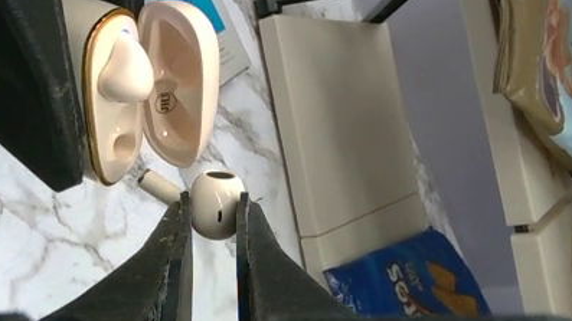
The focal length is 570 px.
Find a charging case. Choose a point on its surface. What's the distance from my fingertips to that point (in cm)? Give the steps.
Where the fingertips would meet: pixel (216, 211), depth ≈ 14.9 cm
Charging case: pixel (176, 36), depth ≈ 14.5 cm
Forward = object depth - fingertip depth = 14.5 - 14.9 = -0.4 cm
Right of the fingertips ≈ -1.0 cm
Down from the fingertips ≈ -4.5 cm
Straight-line distance = √(forward² + right² + down²) = √((-0.4)² + (-1.0)² + (-4.5)²) = 4.6 cm
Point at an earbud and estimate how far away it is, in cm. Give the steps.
Position in the image: (126, 79)
Edge pixels: (117, 101), (142, 47)
Size in the image = √((142 - 117)² + (101 - 47)²) = 60 px
Physical size ≈ 1.5 cm
Distance from the camera = focal length × physical size / size in the image = 570 × 1.5 / 60 = 14.2 cm
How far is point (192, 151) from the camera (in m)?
0.16
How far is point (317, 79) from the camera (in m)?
0.62
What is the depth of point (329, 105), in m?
0.62
